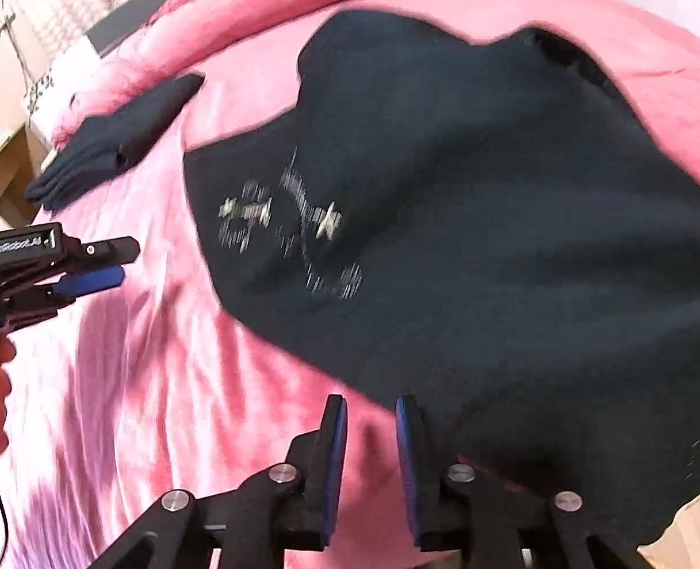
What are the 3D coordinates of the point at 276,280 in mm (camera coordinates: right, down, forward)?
(-43, -3, 204)

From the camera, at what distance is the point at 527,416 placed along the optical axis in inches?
5.02

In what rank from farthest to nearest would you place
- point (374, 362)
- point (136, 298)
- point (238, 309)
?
1. point (136, 298)
2. point (238, 309)
3. point (374, 362)

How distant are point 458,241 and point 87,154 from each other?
508 mm

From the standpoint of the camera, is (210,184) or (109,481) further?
(210,184)

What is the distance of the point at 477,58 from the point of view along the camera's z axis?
0.16 meters

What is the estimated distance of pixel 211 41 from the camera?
0.66 m

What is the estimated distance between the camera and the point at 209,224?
0.25 metres

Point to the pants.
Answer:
(523,230)

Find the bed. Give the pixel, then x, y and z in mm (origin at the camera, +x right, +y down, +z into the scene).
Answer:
(137,346), at (-162, 44, 232)

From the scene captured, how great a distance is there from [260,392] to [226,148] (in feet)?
0.73

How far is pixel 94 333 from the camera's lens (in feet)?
0.84

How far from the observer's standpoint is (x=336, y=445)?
87mm

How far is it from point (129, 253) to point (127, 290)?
0.188ft

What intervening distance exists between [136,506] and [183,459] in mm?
59

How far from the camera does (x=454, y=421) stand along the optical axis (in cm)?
14.0

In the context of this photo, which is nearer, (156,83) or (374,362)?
(374,362)

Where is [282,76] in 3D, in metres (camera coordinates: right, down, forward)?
(-0.095, -0.283, 0.417)

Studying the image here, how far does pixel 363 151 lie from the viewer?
0.580 ft
